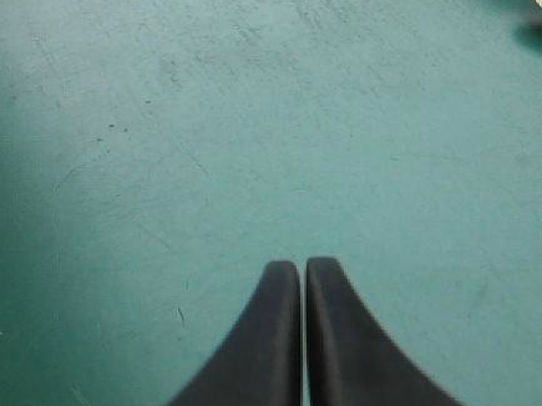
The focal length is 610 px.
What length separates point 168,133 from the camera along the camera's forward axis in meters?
0.415

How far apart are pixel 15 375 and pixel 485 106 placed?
322mm

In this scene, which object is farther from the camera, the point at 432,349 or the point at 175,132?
the point at 175,132

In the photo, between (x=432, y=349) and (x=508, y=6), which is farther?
(x=508, y=6)

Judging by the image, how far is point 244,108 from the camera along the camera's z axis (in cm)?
42.7

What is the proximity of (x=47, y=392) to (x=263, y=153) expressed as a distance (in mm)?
181

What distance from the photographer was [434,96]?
1.386 feet

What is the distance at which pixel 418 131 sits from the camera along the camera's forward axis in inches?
15.85

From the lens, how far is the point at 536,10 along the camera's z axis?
48.1 centimetres

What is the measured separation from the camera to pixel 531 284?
1.080ft

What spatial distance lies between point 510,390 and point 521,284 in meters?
0.059

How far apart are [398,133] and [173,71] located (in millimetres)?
174

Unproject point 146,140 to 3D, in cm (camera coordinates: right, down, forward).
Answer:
(-8.3, -4.2, 41.2)

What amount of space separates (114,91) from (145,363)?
213 mm

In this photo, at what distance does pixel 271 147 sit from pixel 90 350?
0.534 ft

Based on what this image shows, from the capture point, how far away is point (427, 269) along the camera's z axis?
33.8 centimetres

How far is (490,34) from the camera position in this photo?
46.2 centimetres

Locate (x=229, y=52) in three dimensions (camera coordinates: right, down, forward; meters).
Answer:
(-0.032, -0.116, 0.468)

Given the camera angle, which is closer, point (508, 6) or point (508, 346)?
point (508, 346)

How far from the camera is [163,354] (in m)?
0.316

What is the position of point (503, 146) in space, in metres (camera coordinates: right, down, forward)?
(0.150, -0.036, 0.390)
